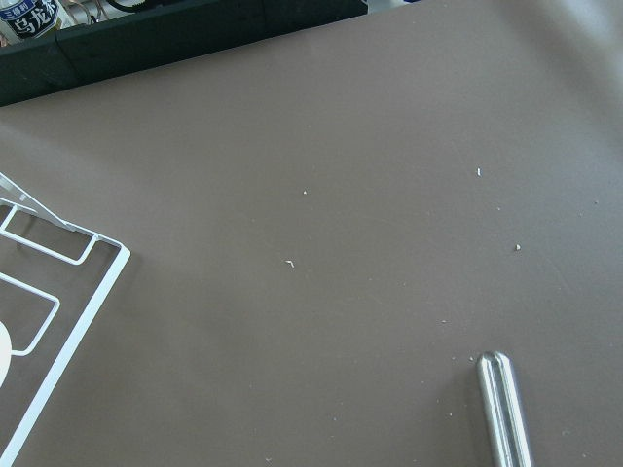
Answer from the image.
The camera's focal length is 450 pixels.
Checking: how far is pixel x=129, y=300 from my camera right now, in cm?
34.7 centimetres
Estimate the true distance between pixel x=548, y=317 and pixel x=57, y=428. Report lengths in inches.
14.1 inches
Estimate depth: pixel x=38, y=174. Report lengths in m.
0.395 metres
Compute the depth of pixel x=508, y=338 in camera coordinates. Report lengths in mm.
326 millimetres
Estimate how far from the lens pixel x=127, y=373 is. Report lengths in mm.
326 millimetres
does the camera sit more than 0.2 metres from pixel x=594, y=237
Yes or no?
yes
